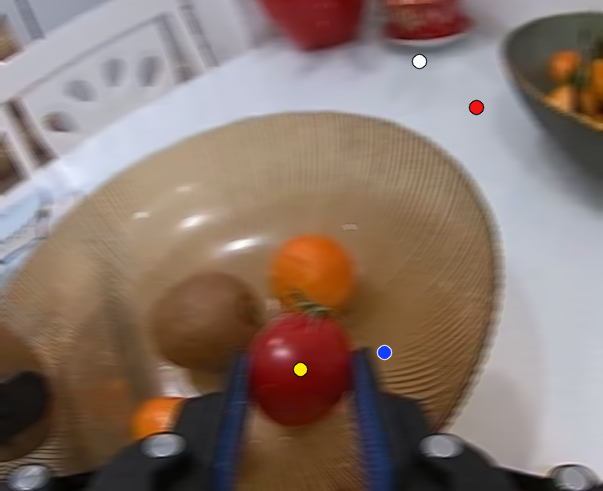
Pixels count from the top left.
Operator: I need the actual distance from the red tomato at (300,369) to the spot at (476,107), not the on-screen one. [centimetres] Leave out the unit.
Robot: 35.4
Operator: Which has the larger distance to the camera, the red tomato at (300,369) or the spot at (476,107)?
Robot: spot at (476,107)
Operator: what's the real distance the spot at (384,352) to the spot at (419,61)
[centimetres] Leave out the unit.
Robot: 40.0
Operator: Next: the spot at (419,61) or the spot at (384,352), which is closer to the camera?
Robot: spot at (384,352)
